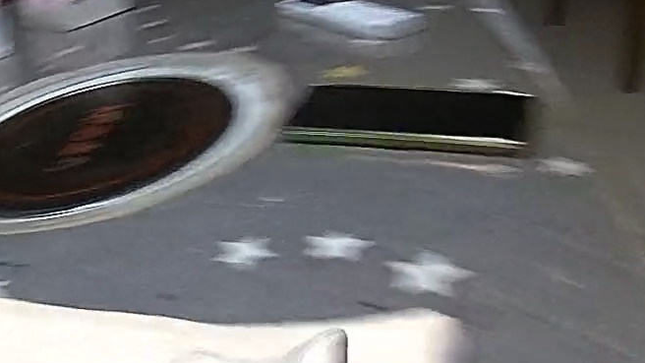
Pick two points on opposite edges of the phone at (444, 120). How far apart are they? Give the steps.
Actual size ≈ 15.6 cm
Edge pixels: (294, 114), (530, 124)
Apparent size = √((530 − 294)² + (124 − 114)²) = 236 px
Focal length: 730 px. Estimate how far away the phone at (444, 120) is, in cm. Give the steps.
Distance from the camera = focal length × actual size / apparent size = 730 × 15.6 / 236 = 48.3 cm
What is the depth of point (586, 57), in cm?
239.8
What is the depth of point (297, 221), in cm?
38.8
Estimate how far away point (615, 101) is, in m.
2.055
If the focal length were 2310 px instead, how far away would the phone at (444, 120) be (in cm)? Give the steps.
Distance from the camera = focal length × actual size / apparent size = 2310 × 15.6 / 236 = 152.7 cm
